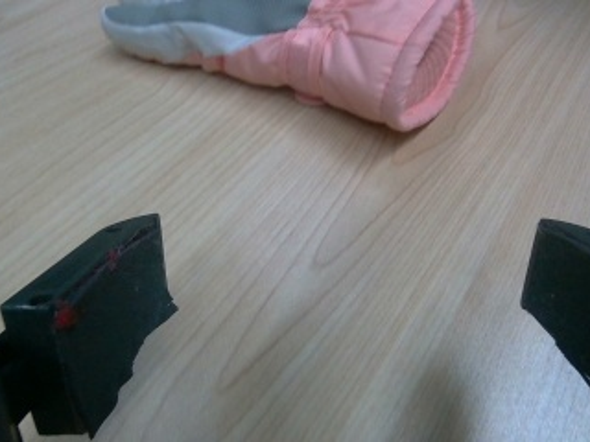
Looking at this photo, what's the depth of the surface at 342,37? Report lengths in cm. ~16.3 cm.
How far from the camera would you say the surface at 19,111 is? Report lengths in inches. ~8.2 in.
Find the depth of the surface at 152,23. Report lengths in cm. ~21.0 cm.
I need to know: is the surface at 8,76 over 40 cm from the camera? No.
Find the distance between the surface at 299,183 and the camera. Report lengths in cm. ~16.4 cm.
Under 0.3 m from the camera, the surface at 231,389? Yes.
